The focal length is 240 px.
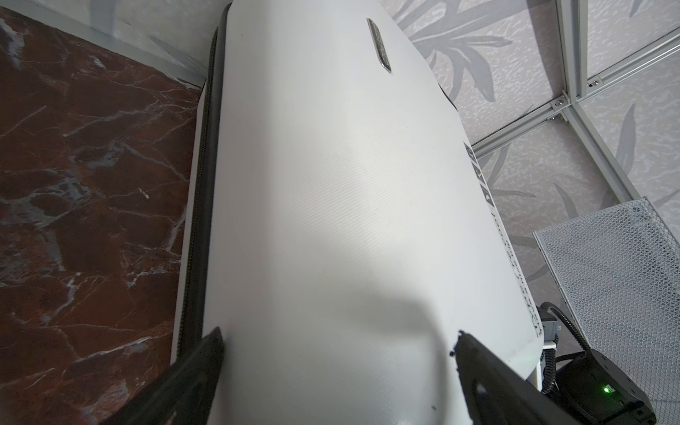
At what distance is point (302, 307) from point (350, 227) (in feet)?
0.10

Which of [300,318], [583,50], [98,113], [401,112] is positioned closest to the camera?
[300,318]

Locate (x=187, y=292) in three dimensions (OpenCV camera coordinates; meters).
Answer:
(-0.069, 0.034, 0.108)

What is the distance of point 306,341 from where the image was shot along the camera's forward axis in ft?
0.25

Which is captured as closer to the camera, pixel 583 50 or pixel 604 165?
pixel 583 50

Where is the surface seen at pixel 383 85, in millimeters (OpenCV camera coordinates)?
(29, -77, 155)

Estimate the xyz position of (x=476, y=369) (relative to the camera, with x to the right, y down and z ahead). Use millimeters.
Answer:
(46, 49, 80)

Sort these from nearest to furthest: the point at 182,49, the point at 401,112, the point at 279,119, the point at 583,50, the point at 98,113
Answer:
the point at 279,119 < the point at 401,112 < the point at 98,113 < the point at 182,49 < the point at 583,50

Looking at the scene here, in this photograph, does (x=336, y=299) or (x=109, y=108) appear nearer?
(x=336, y=299)

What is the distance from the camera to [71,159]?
0.21 meters

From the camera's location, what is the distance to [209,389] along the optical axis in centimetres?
8.5

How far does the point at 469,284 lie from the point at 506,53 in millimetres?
508

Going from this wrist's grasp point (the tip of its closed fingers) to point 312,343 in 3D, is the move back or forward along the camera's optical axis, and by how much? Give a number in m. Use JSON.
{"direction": "back", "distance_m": 0.019}

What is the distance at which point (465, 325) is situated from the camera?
115 millimetres

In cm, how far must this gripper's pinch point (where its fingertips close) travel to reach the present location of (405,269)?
4.0

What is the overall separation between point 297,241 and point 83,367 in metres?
0.21

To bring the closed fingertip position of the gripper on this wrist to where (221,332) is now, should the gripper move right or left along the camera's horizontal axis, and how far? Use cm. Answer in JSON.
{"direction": "left", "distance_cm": 4.3}

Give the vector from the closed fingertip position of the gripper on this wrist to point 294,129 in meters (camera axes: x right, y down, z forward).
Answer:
(-0.018, -0.084, 0.008)

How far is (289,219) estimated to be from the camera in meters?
0.09

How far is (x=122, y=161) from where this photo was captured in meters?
0.23

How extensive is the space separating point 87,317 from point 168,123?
7.68 inches

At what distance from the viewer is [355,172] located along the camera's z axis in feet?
0.34

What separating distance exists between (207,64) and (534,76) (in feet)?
2.12

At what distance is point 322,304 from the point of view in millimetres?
79

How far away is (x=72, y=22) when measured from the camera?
25.4cm

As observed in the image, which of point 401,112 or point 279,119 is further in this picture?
point 401,112

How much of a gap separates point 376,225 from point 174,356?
0.445 ft
